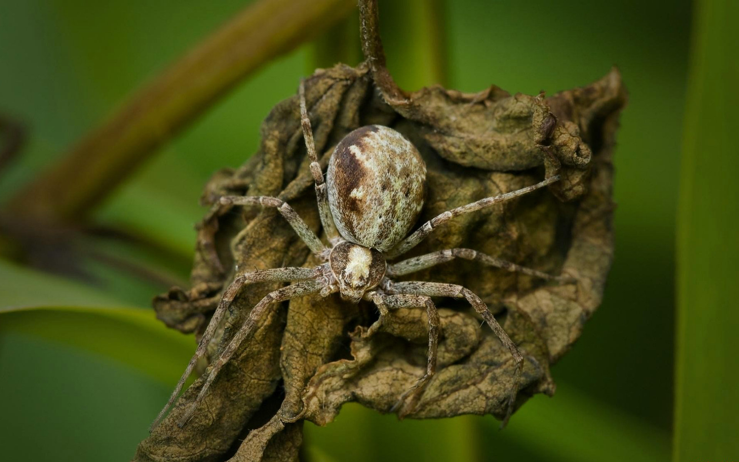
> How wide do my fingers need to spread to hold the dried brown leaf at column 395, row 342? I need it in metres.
0.013 metres or so.
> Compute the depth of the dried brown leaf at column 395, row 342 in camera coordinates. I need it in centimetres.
I'd estimate 2.7 centimetres.
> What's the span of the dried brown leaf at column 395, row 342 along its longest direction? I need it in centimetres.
That's around 2.1 centimetres.
